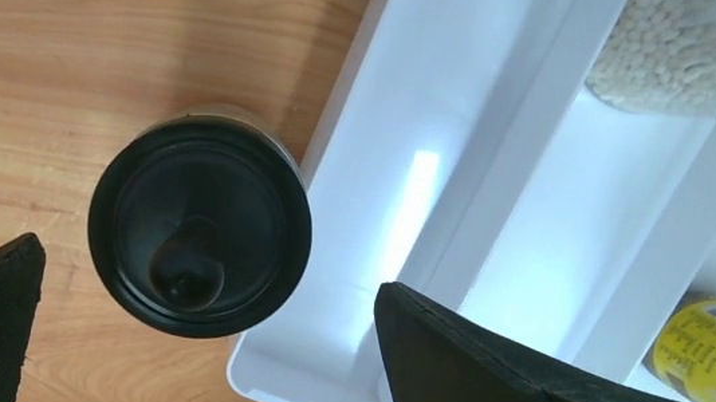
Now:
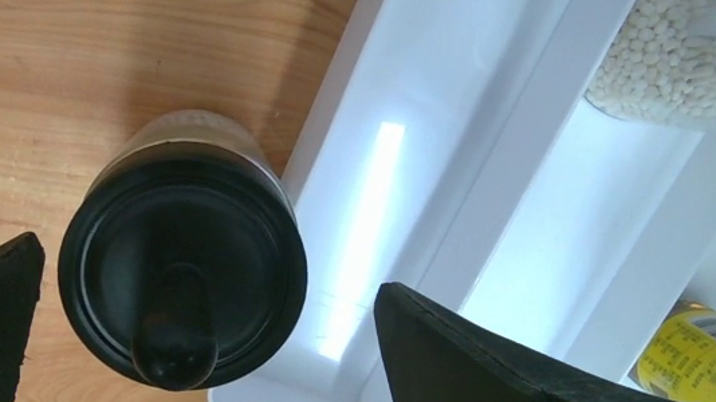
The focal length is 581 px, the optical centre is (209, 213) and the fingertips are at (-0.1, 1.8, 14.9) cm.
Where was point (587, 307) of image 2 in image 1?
[605, 293]
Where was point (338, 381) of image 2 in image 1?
[355, 369]
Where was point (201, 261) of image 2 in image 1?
[214, 216]
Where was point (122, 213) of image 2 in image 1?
[146, 171]
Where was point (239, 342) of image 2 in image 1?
[245, 296]
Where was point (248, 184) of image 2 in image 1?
[257, 146]
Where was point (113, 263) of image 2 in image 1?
[136, 215]
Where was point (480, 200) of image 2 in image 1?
[489, 192]
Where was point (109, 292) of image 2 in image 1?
[133, 246]
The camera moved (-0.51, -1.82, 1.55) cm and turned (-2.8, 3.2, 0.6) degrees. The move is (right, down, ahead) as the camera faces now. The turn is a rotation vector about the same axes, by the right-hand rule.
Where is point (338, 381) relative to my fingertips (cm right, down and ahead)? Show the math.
Match in image 1: (355, 369)
Lens distortion: small
Corrected for the turn = (355, 369) rotated by (2.8, -3.2, -0.6) degrees = (321, 336)
Parallax in y = 336 - 381 = -45 px
Pixels from centre = 336 - 213 = 123 px
Depth = (focal length * move down - pixels from centre * move ahead) / parallax = (581 * (-1.82) - 123 * 1.55) / (-45) = (-1057.42 - 190.65) / (-45) = -1248.07 / (-45) = 27.7 cm
Right of the camera = (x - centre x) * depth / focal length = (338 - 209) * 27.7 / 581 = 6.2 cm
Down from the camera = (y - centre y) * depth / focal length = (381 - 213) * 27.7 / 581 = 8.0 cm
From the fingertips = (right, down, depth) - fingertips = (6.2, 8.0, 27.7) - (-0.1, 1.8, 14.9) = (6.3, 6.2, 12.8) cm
Is that point where the fingertips would close? no
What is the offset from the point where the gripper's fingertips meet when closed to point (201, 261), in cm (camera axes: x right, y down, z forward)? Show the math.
Match in image 1: (214, 216)
Lens distortion: small
Corrected for the turn = (214, 216) rotated by (2.8, -3.2, -0.6) degrees = (181, 188)
Parallax in y = 188 - 261 = -73 px
Pixels from centre = 188 - 213 = -25 px
Depth = (focal length * move down - pixels from centre * move ahead) / parallax = (581 * (-1.82) - (-25) * 1.55) / (-73) = (-1057.42 - (-38.75)) / (-73) = -1018.67 / (-73) = 14.0 cm
Right of the camera = (x - centre x) * depth / focal length = (201 - 209) * 14.0 / 581 = -0.2 cm
Down from the camera = (y - centre y) * depth / focal length = (261 - 213) * 14.0 / 581 = 1.2 cm
From the fingertips = (right, down, depth) - fingertips = (-0.2, 1.2, 14.0) - (-0.1, 1.8, 14.9) = (-0.1, -0.6, -0.9) cm
Is that point where the fingertips would close? maybe
